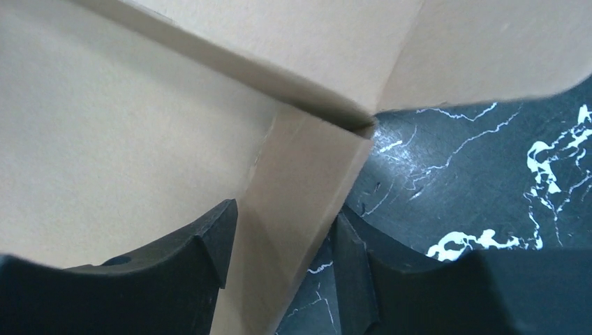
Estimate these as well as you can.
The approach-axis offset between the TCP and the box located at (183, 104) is 6.5 centimeters.
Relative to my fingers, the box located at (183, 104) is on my left.
